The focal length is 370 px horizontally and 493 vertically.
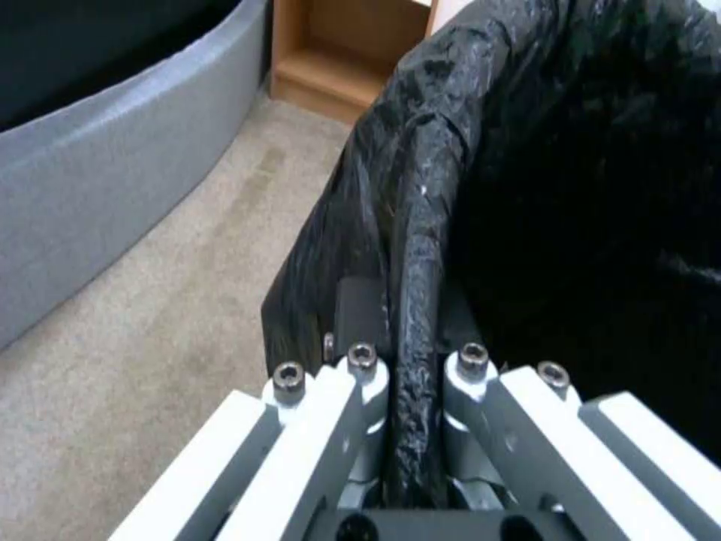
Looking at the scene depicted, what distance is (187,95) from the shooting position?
633 millimetres

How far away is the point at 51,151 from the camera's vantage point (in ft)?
1.438

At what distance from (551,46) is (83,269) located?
0.613 metres

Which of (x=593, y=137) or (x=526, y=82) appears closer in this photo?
(x=526, y=82)

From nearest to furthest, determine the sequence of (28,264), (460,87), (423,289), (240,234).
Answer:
(423,289) < (460,87) < (28,264) < (240,234)

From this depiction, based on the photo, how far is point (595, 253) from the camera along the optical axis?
0.649 feet

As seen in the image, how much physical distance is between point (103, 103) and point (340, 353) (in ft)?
1.877

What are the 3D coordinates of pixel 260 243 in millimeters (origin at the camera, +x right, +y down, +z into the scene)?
(-184, -35, 681)

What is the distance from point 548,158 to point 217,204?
656mm

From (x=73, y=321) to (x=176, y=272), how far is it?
0.145 m

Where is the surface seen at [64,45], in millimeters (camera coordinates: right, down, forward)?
(-362, -205, 444)

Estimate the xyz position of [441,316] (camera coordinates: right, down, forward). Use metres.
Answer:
(0.022, 0.010, 0.100)

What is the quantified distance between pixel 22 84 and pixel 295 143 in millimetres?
552

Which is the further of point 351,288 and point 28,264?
point 28,264

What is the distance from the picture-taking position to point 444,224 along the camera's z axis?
0.324ft

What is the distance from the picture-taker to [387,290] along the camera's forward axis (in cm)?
10.4

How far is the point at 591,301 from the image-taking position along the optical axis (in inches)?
8.07

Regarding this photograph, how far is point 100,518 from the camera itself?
38.3cm

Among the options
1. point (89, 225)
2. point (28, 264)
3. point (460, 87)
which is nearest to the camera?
point (460, 87)

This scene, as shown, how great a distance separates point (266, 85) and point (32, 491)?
86.7cm

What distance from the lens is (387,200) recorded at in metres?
0.113

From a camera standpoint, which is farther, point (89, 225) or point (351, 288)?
point (89, 225)

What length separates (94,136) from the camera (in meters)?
0.484
